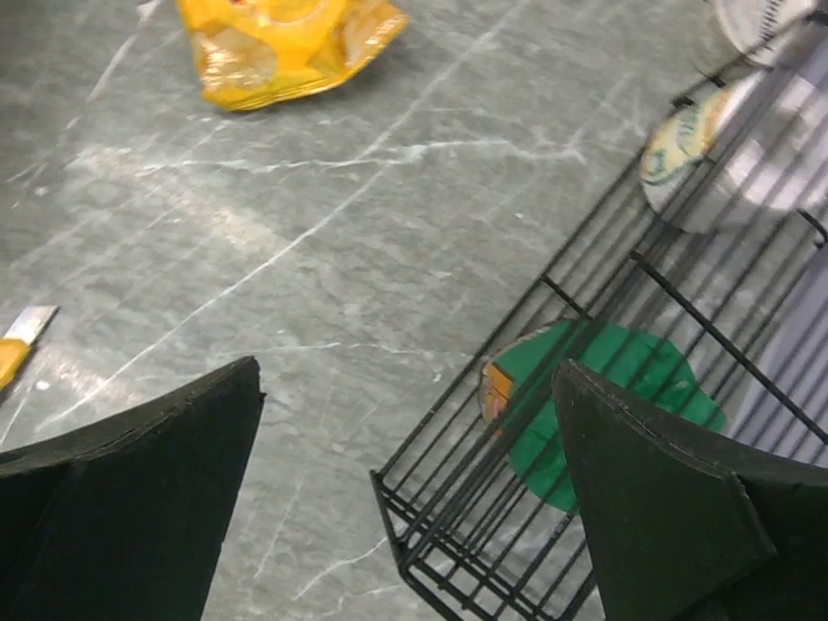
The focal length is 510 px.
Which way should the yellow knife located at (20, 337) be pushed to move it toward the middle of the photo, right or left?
Right
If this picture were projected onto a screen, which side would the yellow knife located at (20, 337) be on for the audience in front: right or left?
Left
